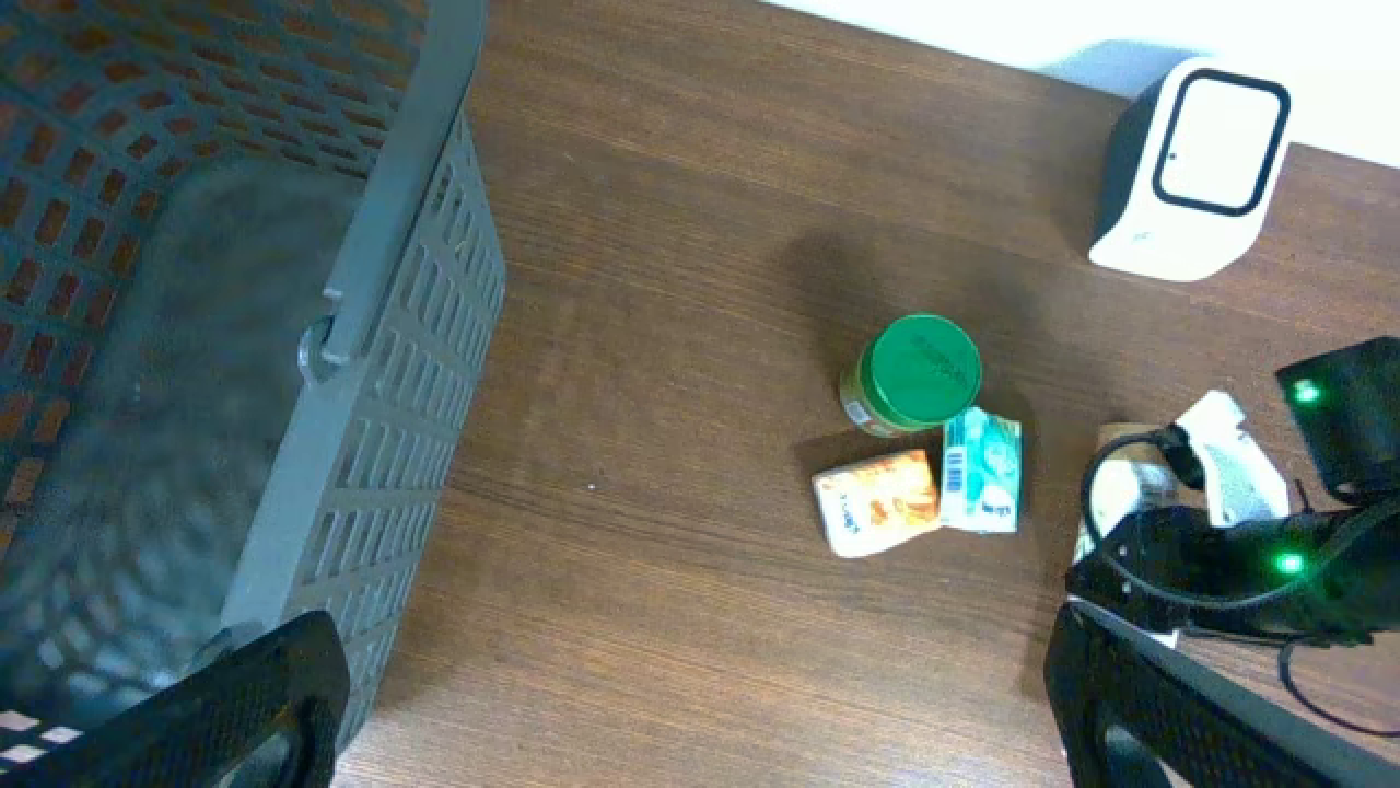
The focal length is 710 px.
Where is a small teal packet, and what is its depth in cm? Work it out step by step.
Pixel: (978, 502)
Opposite edges: (977, 530), (985, 412)
Apparent span = √((985 − 977)² + (530 − 412)²) = 118 px
Real span ≈ 7.6 cm
Distance = focal length × real span / apparent span = 710 × 7.6 / 118 = 45.7 cm
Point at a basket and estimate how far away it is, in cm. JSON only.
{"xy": [254, 270], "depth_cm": 46.5}
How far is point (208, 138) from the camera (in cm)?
45.6
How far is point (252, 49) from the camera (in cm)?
36.2
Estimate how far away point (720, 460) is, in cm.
48.9
